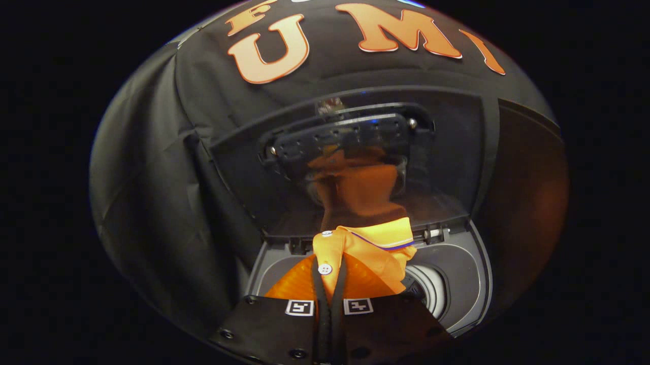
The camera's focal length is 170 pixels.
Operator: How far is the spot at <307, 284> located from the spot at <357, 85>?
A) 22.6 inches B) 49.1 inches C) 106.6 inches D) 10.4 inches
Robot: A)
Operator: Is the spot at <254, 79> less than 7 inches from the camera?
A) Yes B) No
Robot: B)
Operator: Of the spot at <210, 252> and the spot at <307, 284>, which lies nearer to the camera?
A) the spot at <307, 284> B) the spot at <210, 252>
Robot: A)
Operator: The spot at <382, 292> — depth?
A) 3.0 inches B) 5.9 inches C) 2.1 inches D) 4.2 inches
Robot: A)
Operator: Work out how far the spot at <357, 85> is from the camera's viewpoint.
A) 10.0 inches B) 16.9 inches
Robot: B)
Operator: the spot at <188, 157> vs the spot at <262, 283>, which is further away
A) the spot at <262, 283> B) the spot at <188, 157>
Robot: B)
